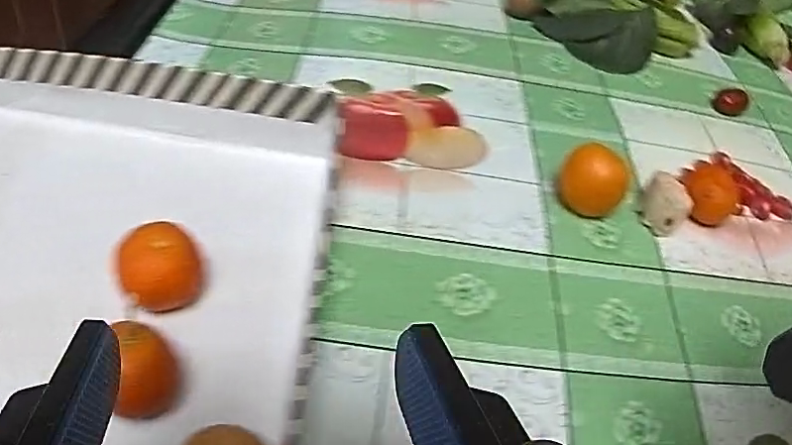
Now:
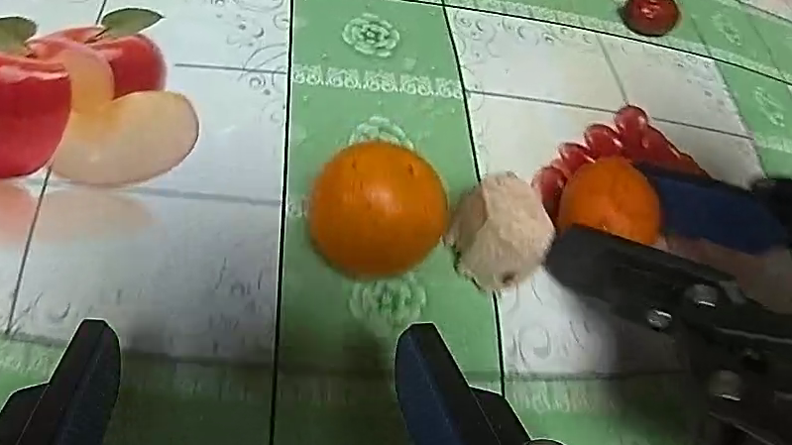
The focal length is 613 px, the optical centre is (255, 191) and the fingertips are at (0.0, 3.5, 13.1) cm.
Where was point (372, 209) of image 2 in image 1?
[595, 173]
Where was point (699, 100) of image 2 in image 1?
[763, 151]
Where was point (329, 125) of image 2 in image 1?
[556, 150]
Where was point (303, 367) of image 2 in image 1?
[566, 256]
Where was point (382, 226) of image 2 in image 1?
[601, 182]
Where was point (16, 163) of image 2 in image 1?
[384, 153]
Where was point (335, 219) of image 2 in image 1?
[575, 180]
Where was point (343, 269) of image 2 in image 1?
[578, 212]
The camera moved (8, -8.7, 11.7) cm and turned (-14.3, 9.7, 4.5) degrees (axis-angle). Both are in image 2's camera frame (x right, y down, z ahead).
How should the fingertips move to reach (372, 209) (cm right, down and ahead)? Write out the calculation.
In image 1: (595, 173)
Lens distortion: large, but it mostly cancels out here
Without the rotation = (595, 173) rotated by (14.3, -9.7, -4.5) degrees = (473, 0)
Disparity in y = 0 - 209 = -209 px
Pixels from centre = 0 - 191 = -191 px
Depth = (focal length × move down - pixels from centre × move ahead) / disparity = (613 × (-8.7) - (-191) × 11.7) / (-209) = (-5333.1 - (-2234.7)) / (-209) = -3098.4 / (-209) = 14.8 cm
Right of the camera = (x - centre x) × depth / focal length = (372 - 255) × 14.8 / 613 = 2.8 cm
Down from the camera = (y - centre y) × depth / focal length = (209 - 191) × 14.8 / 613 = 0.4 cm
From the fingertips = (right, down, depth) - fingertips = (2.8, 0.4, 14.8) - (0.0, 3.5, 13.1) = (2.8, -3.1, 1.7) cm
Between the fingers? no
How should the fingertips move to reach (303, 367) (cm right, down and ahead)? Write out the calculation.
In image 1: (566, 256)
Lens distortion: large, but it mostly cancels out here
Without the rotation = (566, 256) rotated by (14.3, -9.7, -4.5) degrees = (445, 83)
Disparity in y = 83 - 367 = -284 px
Pixels from centre = 83 - 191 = -108 px
Depth = (focal length × move down - pixels from centre × move ahead) / disparity = (613 × (-8.7) - (-108) × 11.7) / (-284) = (-5333.1 - (-1263.6)) / (-284) = -4069.5 / (-284) = 14.3 cm
Right of the camera = (x - centre x) × depth / focal length = (303 - 255) × 14.3 / 613 = 1.1 cm
Down from the camera = (y - centre y) × depth / focal length = (367 - 191) × 14.3 / 613 = 4.1 cm
From the fingertips = (right, down, depth) - fingertips = (1.1, 4.1, 14.3) - (0.0, 3.5, 13.1) = (1.1, 0.6, 1.2) cm
Between the fingers? maybe
